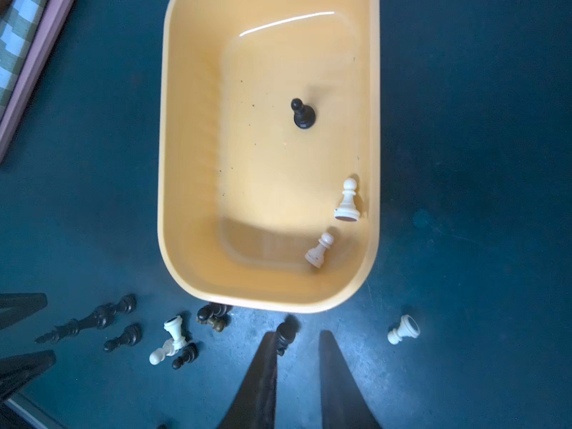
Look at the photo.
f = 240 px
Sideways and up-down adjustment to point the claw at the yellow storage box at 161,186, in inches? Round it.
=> 4 inches to the left / 1 inch up.
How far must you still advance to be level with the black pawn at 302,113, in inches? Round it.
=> Roughly 6 inches.
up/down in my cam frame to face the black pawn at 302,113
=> Up.
